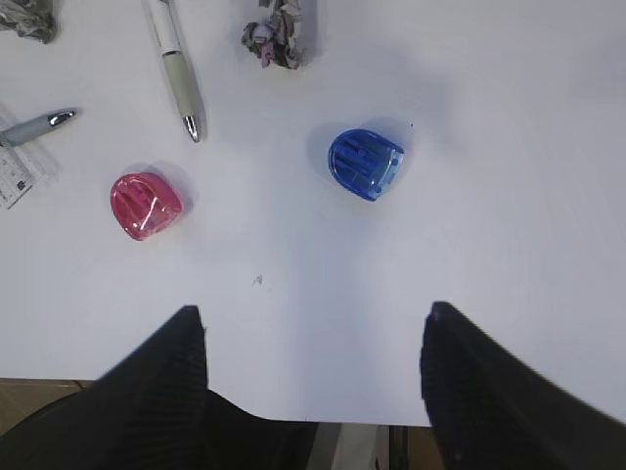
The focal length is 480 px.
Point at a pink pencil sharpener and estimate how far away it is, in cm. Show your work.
Pixel: (147, 205)
Opposite edges: (126, 175), (162, 229)
Apparent span = √((162 − 126)² + (229 − 175)²) = 65 px
Real span ≈ 4.0 cm
Depth = focal length × real span / apparent span = 480 × 4.0 / 65 = 29.5 cm
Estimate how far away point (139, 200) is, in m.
0.302
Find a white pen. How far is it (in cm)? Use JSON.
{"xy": [177, 69], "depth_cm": 29.3}
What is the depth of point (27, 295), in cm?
34.7
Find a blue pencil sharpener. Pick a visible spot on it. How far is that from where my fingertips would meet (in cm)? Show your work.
Where the fingertips would meet: pixel (310, 316), depth ≈ 12.1 cm
Blue pencil sharpener: pixel (364, 161), depth ≈ 27.6 cm
Ahead = object depth − fingertip depth = 27.6 − 12.1 = 15.5 cm
Right of the fingertips ≈ 3.0 cm
Down from the fingertips ≈ -5.7 cm
Total distance = √(ahead² + right² + down²) = √(15.5² + 3.0² + (-5.7)²) = 16.8 cm
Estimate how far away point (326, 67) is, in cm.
28.7
